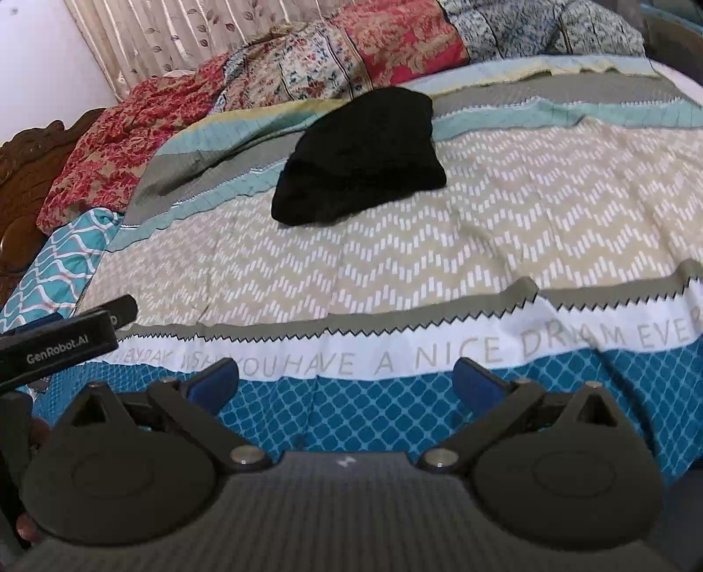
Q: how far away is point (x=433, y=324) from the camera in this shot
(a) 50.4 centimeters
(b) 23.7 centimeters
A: (b) 23.7 centimeters
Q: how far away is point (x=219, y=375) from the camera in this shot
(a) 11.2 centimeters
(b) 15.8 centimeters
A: (a) 11.2 centimeters
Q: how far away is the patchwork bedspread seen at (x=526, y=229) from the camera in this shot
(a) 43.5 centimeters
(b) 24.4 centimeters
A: (b) 24.4 centimeters
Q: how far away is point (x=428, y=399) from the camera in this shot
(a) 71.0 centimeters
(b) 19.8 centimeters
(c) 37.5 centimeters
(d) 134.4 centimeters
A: (b) 19.8 centimeters
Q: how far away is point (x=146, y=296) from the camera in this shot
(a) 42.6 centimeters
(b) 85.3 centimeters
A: (a) 42.6 centimeters
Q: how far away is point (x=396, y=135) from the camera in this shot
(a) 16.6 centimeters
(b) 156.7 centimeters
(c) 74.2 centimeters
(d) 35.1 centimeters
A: (d) 35.1 centimeters
